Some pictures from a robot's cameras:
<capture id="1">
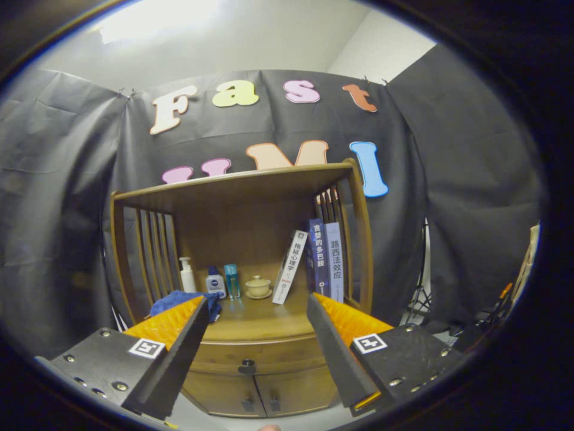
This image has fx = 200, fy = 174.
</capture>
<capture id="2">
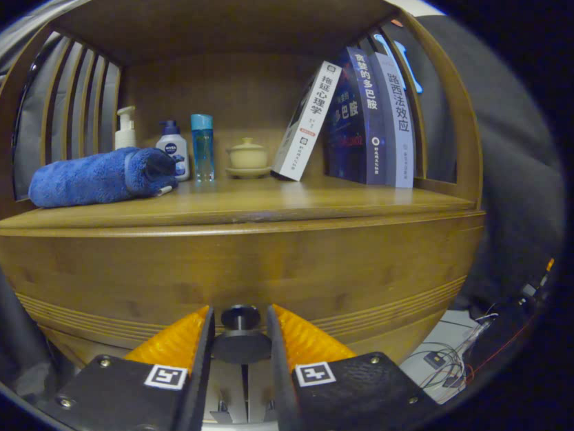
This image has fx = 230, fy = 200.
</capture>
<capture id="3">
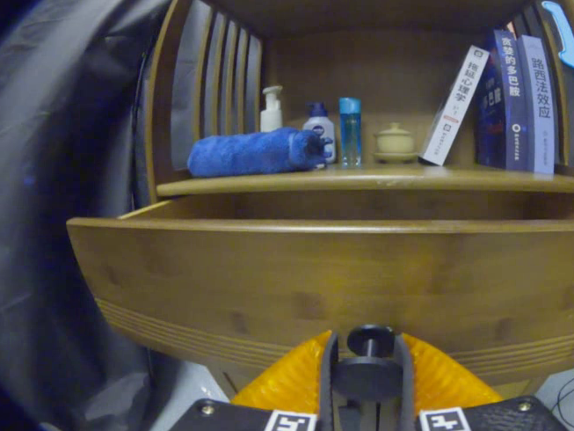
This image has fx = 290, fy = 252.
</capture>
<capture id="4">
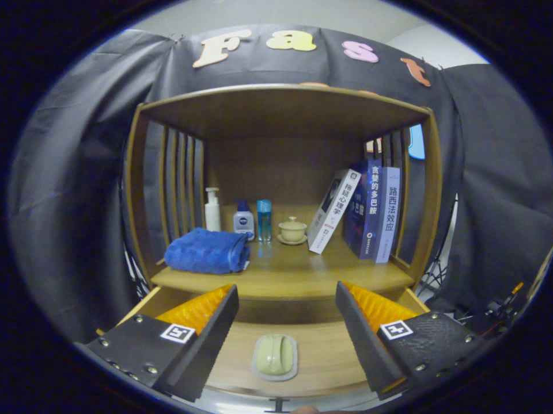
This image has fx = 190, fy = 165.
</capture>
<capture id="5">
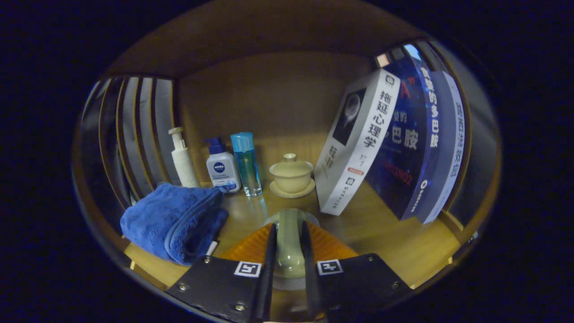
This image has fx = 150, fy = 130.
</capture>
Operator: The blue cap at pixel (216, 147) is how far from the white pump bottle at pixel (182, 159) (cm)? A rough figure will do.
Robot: 9
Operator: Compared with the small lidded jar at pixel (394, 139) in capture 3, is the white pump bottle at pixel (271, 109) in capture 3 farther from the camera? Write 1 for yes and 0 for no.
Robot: 1
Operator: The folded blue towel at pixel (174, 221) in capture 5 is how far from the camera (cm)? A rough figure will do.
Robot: 12
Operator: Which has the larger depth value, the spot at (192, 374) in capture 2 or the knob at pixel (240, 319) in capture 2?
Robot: knob at pixel (240, 319) in capture 2
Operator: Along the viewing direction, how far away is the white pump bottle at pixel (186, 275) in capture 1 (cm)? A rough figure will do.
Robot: 55
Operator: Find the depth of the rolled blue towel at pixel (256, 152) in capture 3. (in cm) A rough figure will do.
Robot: 34
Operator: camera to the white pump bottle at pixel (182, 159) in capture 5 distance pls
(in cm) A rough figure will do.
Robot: 25
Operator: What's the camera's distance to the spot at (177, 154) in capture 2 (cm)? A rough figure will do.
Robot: 36
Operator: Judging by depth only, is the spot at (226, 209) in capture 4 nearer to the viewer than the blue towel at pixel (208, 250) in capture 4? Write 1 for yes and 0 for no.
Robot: 0
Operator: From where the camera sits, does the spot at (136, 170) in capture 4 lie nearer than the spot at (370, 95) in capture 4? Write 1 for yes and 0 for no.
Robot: 0
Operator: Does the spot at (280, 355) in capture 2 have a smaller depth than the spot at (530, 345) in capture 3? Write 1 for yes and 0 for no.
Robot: 1
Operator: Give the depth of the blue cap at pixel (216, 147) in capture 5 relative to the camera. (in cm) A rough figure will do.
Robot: 26
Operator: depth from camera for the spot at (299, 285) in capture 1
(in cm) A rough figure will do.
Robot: 66
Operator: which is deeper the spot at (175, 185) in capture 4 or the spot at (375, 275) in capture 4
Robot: spot at (175, 185) in capture 4
